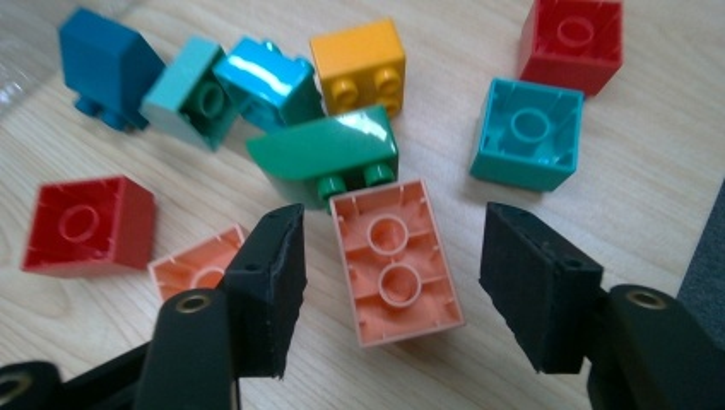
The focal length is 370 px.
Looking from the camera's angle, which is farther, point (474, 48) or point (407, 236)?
point (474, 48)

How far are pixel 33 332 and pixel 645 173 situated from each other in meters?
0.238

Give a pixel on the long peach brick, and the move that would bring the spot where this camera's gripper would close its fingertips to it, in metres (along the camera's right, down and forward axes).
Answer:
(394, 260), offset (0.002, 0.009, 0.007)

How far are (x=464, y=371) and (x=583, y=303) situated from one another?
0.067 metres

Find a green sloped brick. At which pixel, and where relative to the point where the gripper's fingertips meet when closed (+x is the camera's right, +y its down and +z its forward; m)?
[330, 154], offset (-0.019, -0.025, 0.006)

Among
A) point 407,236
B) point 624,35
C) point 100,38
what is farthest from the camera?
point 624,35

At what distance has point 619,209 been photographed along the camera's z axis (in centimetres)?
13.7

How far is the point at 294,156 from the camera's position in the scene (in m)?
0.118

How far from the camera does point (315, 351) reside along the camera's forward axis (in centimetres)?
12.8

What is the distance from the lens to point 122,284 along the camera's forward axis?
0.140 m

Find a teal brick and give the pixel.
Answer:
(529, 132)

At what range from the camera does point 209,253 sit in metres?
0.122

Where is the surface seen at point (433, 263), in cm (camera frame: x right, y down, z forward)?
(2.3, 1.8, 11.8)

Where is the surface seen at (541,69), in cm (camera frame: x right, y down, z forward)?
(6.9, -5.2, 14.0)

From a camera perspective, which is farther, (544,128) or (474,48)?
(474,48)

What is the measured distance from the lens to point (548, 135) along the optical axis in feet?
0.450

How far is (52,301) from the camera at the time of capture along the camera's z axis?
0.140 m

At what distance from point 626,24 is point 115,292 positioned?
0.242m

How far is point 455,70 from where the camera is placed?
0.162m

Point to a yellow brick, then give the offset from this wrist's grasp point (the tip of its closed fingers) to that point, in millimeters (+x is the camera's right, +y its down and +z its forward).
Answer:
(358, 60), offset (-10, -59, 17)

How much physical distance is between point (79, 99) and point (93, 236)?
0.225 feet

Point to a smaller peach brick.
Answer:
(192,270)
